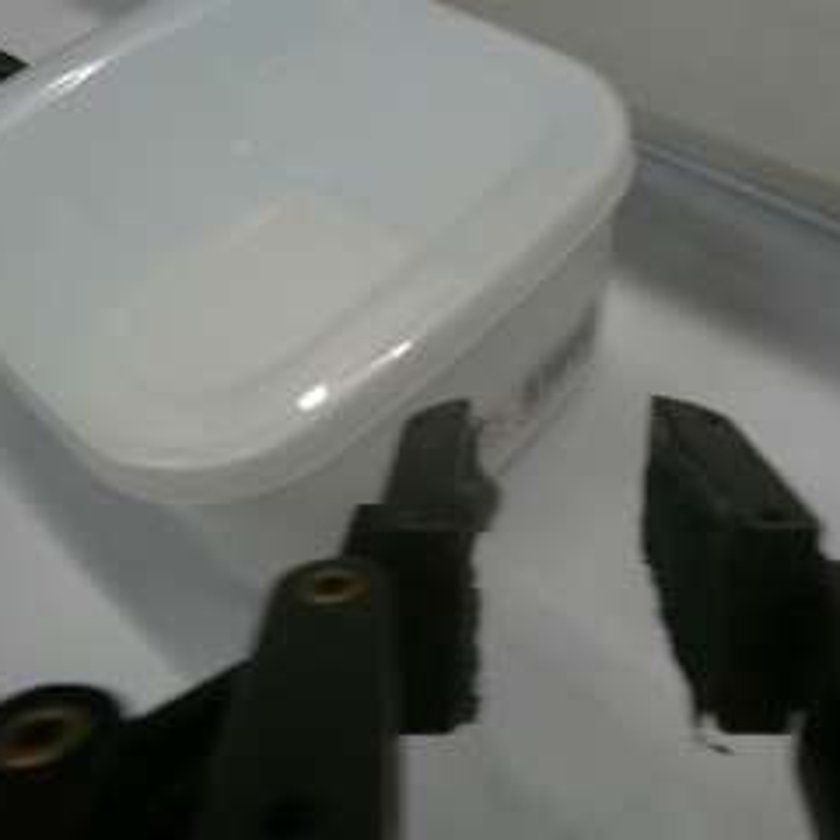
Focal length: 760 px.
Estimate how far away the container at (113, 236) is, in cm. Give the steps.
Physical size ≈ 11.2 cm
Edge pixels: (54, 426), (530, 47)
Size in the image = √((530 - 54)² + (426 - 47)²) = 608 px
Distance = focal length × physical size / size in the image = 760 × 11.2 / 608 = 14.0 cm
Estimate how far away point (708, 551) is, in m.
0.08
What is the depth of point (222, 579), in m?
0.17
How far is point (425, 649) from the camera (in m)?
0.08
